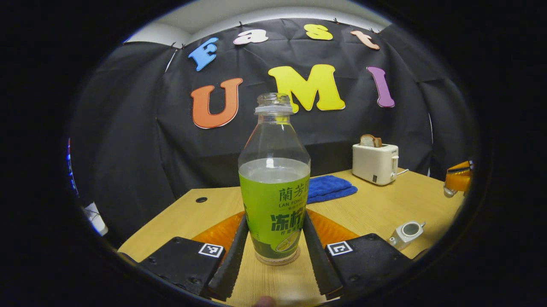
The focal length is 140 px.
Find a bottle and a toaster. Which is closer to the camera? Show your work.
Bottle: pixel (274, 161), depth ≈ 9.2 cm
Toaster: pixel (374, 159), depth ≈ 38.5 cm
Comparison: 9.2 < 38.5
Closer to the camera: bottle
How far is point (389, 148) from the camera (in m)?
0.352
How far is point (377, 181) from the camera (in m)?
0.378
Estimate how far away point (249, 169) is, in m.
0.095
